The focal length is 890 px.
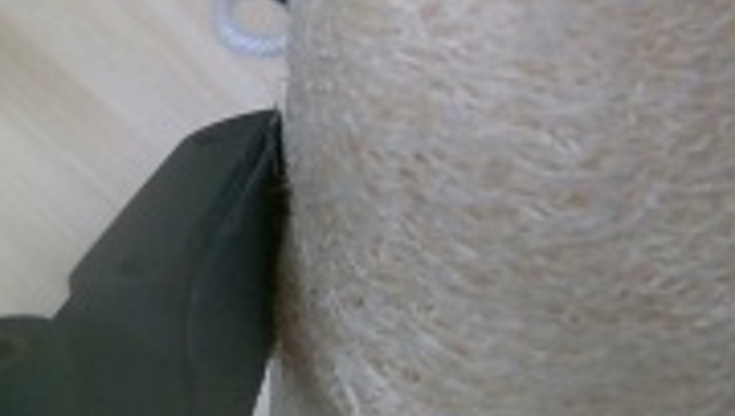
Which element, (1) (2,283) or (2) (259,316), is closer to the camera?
(2) (259,316)

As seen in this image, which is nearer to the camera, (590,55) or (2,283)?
(590,55)

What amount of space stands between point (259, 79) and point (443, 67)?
22.1cm

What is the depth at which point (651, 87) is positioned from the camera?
66 mm

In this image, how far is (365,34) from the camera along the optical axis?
7.2 centimetres

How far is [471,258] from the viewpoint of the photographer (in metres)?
0.073

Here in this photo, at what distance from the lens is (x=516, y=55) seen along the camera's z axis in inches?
2.64

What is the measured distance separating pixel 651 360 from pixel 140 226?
45 mm

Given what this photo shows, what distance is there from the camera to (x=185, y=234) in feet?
0.256

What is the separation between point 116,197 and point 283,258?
241mm

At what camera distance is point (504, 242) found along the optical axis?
0.072m

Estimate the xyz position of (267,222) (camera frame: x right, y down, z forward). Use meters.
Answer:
(-0.010, 0.001, 0.090)

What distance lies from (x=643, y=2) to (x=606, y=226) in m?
0.018

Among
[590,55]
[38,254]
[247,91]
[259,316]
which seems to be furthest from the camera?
[38,254]

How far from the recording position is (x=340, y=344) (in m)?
0.081

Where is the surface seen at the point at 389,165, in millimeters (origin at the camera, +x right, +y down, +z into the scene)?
(2, -4, 74)

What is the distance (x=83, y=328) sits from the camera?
0.071 m
